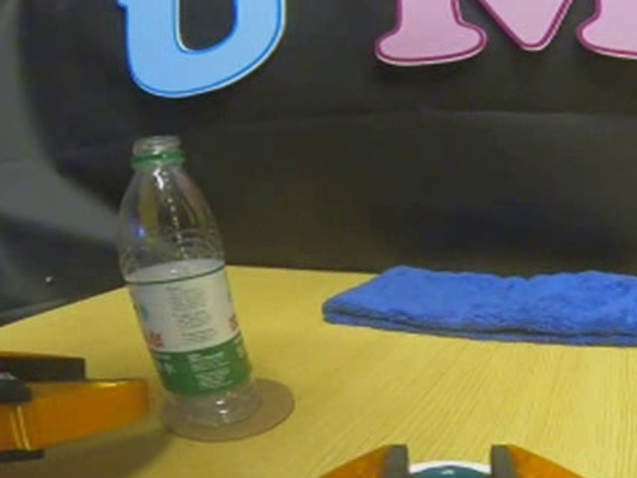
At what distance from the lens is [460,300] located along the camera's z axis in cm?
48.7

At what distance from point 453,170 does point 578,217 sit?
0.528 feet

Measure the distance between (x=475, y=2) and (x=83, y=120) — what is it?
708mm

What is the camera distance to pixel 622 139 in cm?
43.7

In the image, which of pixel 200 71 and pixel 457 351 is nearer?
pixel 457 351

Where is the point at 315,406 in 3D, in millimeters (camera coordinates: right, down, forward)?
(-7, 135, 330)

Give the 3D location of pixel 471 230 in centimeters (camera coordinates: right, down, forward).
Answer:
(18.5, -1.3, 56.6)

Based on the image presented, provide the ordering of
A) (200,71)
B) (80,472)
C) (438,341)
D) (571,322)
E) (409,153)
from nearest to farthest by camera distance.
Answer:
(80,472), (571,322), (438,341), (409,153), (200,71)

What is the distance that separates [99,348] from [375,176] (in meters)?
0.405

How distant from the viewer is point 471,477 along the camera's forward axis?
0.116 meters

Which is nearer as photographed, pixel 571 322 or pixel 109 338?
pixel 571 322

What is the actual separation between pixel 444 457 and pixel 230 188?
56.5 cm

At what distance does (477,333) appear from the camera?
420mm

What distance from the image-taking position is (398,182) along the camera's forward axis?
0.590 m

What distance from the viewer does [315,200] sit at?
66.0 centimetres

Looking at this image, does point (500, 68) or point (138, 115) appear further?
point (138, 115)

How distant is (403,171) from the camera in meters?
0.582

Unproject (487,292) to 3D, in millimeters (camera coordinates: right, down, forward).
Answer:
(183, 66, 496)

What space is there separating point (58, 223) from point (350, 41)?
23.39 inches

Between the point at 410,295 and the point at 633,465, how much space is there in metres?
0.336

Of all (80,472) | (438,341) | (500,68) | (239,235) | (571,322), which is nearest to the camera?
(80,472)

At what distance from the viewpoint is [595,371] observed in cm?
31.7

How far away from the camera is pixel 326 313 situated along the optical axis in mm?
518
